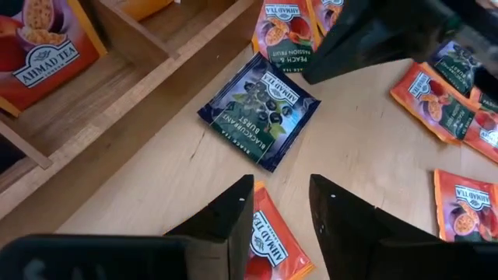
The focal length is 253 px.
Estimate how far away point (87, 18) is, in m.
0.141
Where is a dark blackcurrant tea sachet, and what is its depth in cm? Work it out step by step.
Location: (260, 117)
Edges: (227, 83), (295, 138)
Size in the image = √((295 − 227)² + (138 − 83)²) = 87 px
Physical size ≈ 6.4 cm
Depth = focal length × physical size ÷ size in the image = 253 × 6.4 ÷ 87 = 18.6 cm
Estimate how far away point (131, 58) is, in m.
0.162
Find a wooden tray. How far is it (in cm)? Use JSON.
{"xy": [155, 85], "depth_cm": 12.4}
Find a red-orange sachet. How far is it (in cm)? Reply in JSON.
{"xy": [269, 242], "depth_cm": 15.3}
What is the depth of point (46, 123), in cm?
14.3
